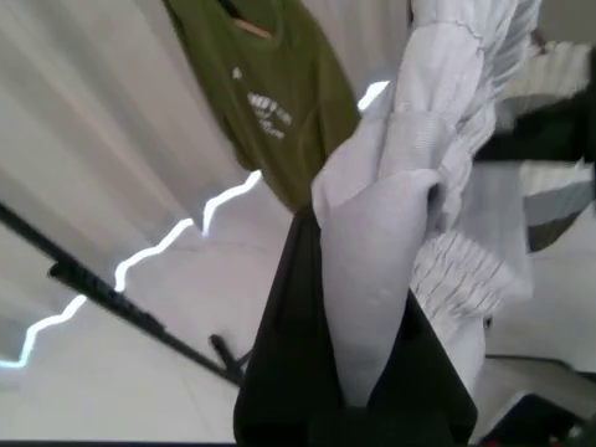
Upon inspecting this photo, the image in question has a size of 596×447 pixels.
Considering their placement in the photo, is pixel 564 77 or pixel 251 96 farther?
pixel 564 77

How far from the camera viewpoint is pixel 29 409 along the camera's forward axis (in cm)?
130.6

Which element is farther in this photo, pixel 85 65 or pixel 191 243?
pixel 191 243

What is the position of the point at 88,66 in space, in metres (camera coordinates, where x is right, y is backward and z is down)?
(-0.561, -1.068, -0.421)

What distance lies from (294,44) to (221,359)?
0.974 metres

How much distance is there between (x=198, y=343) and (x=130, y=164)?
622 millimetres

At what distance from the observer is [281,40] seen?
19.25 inches

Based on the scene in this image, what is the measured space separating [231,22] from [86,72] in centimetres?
75.2

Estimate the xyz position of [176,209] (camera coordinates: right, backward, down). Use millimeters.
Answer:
(-462, -1538, -53)

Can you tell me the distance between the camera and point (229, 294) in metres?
1.372

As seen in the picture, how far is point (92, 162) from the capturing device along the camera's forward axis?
1.232 m

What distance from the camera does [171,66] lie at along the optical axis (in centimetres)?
118.6

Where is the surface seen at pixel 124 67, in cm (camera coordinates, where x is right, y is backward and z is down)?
(-48.4, -111.8, -43.6)

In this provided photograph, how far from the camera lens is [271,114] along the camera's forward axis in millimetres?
624

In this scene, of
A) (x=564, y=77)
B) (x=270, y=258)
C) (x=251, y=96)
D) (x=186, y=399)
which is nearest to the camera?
(x=251, y=96)

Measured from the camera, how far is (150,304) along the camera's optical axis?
1.425 metres

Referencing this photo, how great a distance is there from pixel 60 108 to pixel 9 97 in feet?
0.384

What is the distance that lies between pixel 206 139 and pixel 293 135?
0.867m

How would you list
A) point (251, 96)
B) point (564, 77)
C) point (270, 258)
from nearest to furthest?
point (251, 96), point (564, 77), point (270, 258)

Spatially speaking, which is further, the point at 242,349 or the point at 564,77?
the point at 242,349

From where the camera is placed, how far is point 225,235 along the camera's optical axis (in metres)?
1.522

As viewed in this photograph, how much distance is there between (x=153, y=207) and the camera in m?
1.473

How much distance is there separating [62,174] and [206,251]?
1.771 feet
